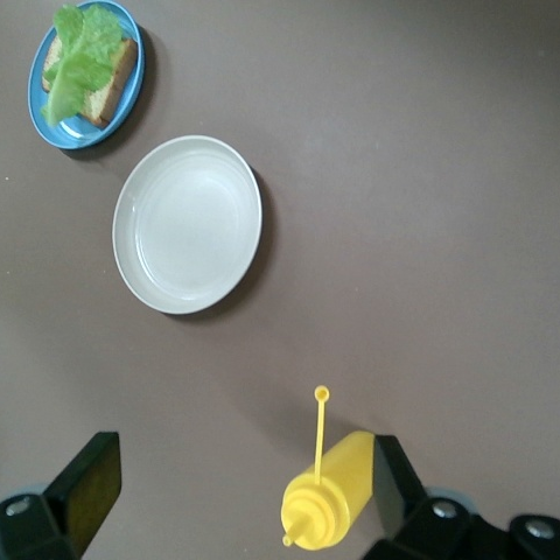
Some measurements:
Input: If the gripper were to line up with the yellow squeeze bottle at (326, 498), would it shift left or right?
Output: right
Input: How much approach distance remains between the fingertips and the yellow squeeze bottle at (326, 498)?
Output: 0.114m
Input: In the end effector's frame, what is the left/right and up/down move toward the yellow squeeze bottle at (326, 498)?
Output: right by 0.041m, down by 0.093m
